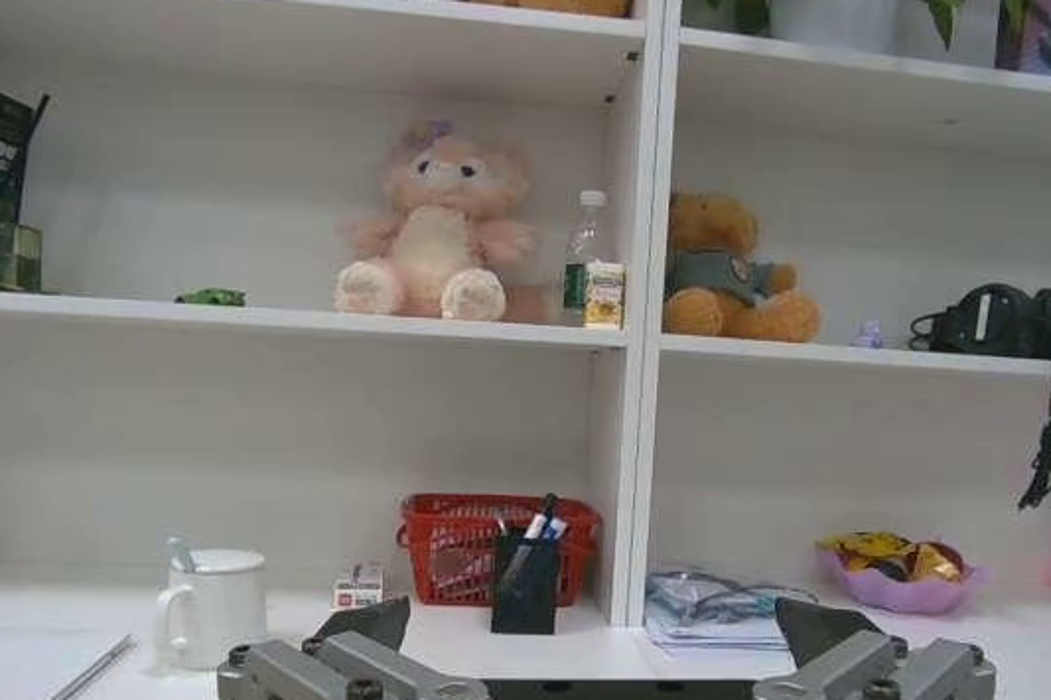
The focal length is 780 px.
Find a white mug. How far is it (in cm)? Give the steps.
Location: (213, 604)
Edges: (210, 551), (210, 667)
Size in pixels = 667 − 551 = 116 px
Physical size ≈ 10.8 cm
Depth = focal length × physical size ÷ size in pixels = 780 × 10.8 ÷ 116 = 72.6 cm
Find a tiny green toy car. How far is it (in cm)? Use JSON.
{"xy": [213, 298], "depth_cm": 88.1}
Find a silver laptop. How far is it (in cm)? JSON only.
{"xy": [14, 677], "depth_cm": 65.0}
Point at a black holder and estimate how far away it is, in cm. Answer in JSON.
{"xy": [523, 574], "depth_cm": 86.1}
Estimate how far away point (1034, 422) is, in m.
1.220
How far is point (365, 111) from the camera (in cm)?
105.8
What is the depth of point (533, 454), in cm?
112.6
